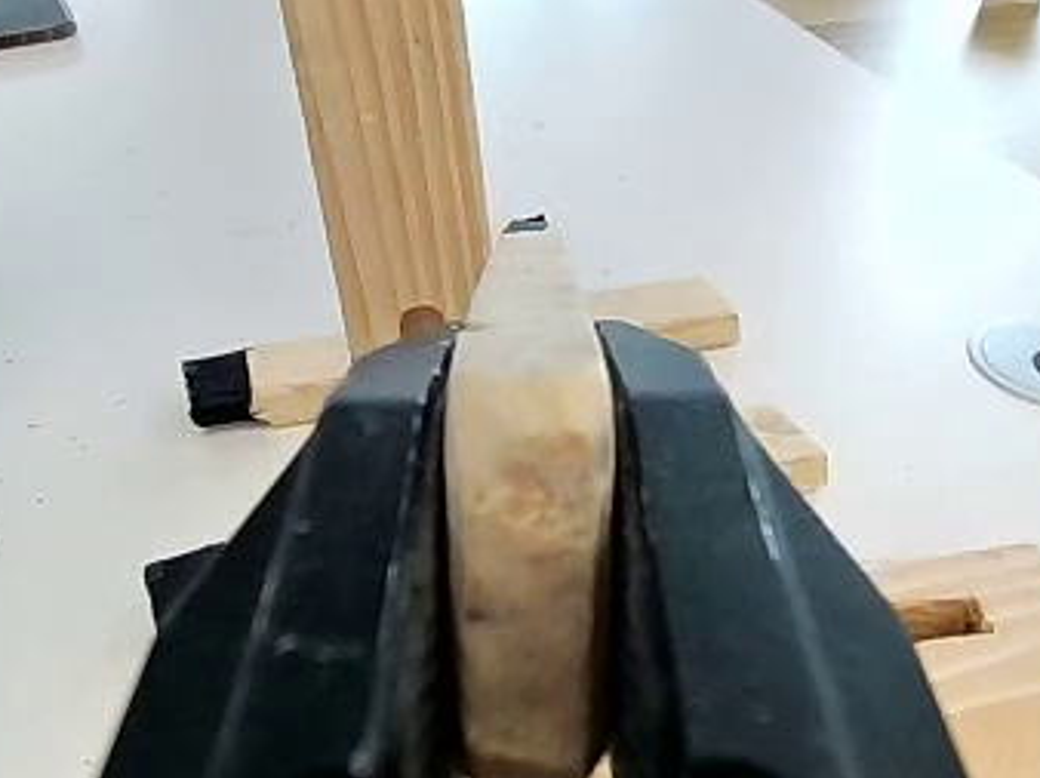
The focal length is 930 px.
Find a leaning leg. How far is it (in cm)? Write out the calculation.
Location: (380, 90)
Opposite edges: (298, 102), (468, 69)
Size in pixels = √((468 - 298)² + (102 - 69)²) = 173 px
Real size ≈ 3.6 cm
Distance = focal length × real size / size in pixels = 930 × 3.6 / 173 = 19.4 cm
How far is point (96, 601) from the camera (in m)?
0.322
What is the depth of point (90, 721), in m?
0.288
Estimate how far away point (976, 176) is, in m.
0.566
